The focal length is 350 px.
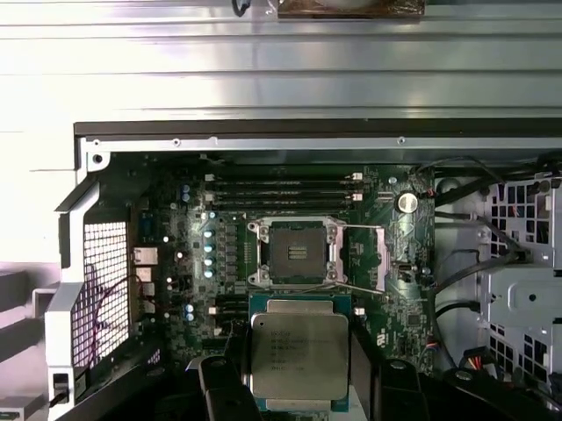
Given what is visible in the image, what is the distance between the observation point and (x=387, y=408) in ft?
0.296

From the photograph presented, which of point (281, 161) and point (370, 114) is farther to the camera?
point (370, 114)

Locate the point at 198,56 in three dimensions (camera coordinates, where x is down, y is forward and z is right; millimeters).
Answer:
(-176, 379, -88)

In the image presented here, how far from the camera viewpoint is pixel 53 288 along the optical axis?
13.76 inches

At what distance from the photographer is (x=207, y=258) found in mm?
360

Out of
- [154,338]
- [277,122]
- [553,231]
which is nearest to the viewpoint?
[277,122]

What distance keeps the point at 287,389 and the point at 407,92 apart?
0.337m

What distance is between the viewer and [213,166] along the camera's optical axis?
0.351 metres

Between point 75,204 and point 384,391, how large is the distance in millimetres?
221

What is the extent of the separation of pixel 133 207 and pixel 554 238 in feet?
1.222

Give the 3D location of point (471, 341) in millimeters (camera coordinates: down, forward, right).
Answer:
(135, 373, 207)

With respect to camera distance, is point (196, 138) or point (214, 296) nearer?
point (196, 138)

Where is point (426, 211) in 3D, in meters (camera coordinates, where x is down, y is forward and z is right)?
(-0.006, 0.362, 0.153)

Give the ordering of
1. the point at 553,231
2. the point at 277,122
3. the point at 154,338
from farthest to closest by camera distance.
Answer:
the point at 154,338
the point at 553,231
the point at 277,122

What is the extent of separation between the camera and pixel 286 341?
0.503ft

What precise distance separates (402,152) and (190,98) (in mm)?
244

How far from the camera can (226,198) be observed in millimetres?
360

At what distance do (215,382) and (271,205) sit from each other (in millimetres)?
270

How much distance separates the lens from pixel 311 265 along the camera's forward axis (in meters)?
0.362

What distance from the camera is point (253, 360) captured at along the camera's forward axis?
15.4 cm

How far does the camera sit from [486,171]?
36.8 centimetres

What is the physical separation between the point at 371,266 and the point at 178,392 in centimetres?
29.0

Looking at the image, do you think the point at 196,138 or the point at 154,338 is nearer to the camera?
the point at 196,138
